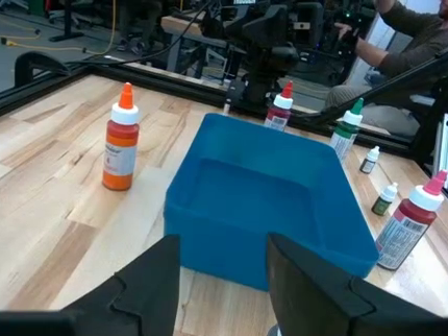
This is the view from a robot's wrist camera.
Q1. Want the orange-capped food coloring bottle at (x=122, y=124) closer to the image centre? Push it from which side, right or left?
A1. left

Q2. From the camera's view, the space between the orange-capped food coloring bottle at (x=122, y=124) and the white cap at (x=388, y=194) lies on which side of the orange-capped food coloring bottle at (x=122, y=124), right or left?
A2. right

